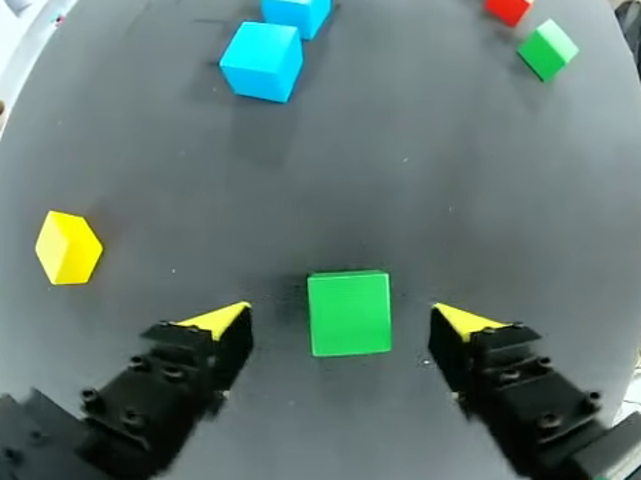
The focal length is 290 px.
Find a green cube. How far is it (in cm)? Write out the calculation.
Location: (349, 303)
Endpoints: (310, 315), (390, 311)
Size in the image = √((390 - 310)² + (315 - 311)²) = 80 px
Real size ≈ 2.8 cm
Distance from the camera = focal length × real size / size in the image = 290 × 2.8 / 80 = 10.2 cm
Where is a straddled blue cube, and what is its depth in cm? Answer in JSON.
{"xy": [261, 63], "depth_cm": 11.6}
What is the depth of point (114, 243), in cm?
12.7
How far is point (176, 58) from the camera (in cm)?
15.0
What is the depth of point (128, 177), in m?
0.13
